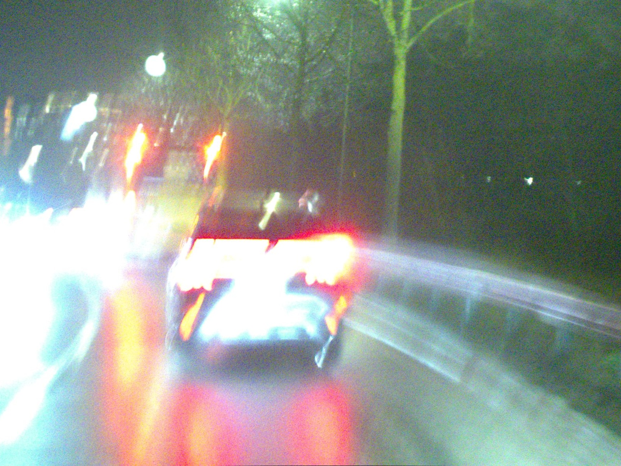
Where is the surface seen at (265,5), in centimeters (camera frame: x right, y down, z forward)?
(-125, -629, 3704)

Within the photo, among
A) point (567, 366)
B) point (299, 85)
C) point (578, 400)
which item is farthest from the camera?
point (299, 85)

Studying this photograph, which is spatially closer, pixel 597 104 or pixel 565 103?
pixel 565 103

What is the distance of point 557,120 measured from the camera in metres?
37.7

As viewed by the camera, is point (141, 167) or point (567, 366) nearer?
point (567, 366)

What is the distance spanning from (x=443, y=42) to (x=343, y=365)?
13.5 metres

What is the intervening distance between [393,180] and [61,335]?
34.8 feet

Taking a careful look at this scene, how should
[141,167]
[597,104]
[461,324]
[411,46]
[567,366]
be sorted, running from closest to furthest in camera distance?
1. [567,366]
2. [461,324]
3. [411,46]
4. [141,167]
5. [597,104]

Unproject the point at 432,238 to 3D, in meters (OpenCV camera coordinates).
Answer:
(5.11, 0.21, 55.39)

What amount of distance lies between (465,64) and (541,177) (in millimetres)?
20097

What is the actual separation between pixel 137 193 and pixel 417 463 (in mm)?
24794

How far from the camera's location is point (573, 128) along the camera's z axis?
125 feet

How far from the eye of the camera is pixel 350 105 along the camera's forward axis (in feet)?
129

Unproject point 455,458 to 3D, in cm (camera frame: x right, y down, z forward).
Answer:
(88, 136, 805)

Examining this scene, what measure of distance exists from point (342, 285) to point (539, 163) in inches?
1061

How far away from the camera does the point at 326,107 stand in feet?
129

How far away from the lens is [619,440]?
8.41 m

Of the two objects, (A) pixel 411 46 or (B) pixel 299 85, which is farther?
(B) pixel 299 85

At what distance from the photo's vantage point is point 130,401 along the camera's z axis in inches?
405

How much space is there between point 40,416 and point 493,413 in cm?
332

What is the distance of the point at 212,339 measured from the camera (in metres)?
12.4

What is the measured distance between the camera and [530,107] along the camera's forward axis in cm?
3849

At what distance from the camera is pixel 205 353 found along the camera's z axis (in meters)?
12.3
